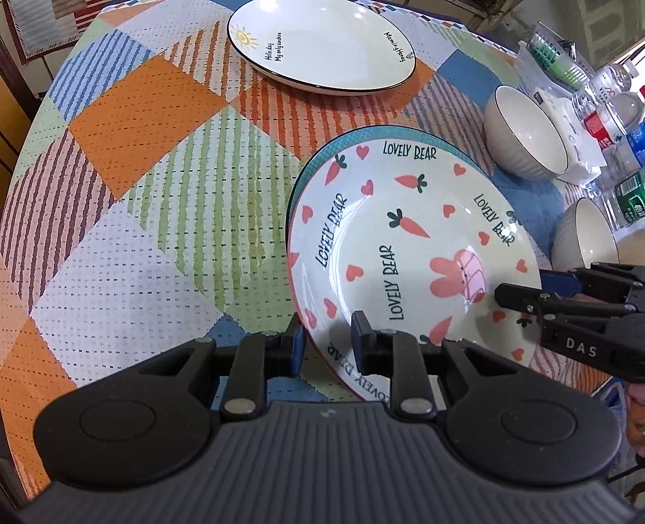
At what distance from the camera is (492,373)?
7.4 centimetres

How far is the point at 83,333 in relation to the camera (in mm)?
153

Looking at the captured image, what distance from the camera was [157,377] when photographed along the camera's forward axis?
6.5 centimetres

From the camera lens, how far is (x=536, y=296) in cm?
16.7

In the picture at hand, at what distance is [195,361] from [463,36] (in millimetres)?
580

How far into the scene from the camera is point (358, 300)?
17.9 centimetres

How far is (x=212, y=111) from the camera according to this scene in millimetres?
230

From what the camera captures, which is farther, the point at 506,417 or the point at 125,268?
the point at 125,268

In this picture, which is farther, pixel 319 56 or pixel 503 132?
pixel 319 56

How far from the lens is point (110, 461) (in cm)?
3.4

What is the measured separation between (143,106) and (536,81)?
1.900 feet

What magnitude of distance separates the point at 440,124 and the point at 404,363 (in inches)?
11.38

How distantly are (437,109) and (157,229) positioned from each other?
11.96 inches

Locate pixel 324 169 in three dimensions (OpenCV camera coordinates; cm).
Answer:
(-0.1, -4.8, 17.9)

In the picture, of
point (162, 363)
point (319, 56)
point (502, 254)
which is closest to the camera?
point (162, 363)

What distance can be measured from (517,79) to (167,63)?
1.782 feet

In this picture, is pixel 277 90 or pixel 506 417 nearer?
pixel 506 417

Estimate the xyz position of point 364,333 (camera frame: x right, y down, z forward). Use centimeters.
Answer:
(1.5, 3.3, 11.3)

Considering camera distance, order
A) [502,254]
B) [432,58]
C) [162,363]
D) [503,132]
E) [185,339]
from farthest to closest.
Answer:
[432,58]
[503,132]
[502,254]
[185,339]
[162,363]

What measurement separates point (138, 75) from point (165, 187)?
150mm

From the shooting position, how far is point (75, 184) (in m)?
0.180

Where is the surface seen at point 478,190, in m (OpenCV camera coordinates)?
(0.123, -0.048, 0.220)

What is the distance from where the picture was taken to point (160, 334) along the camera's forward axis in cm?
17.0
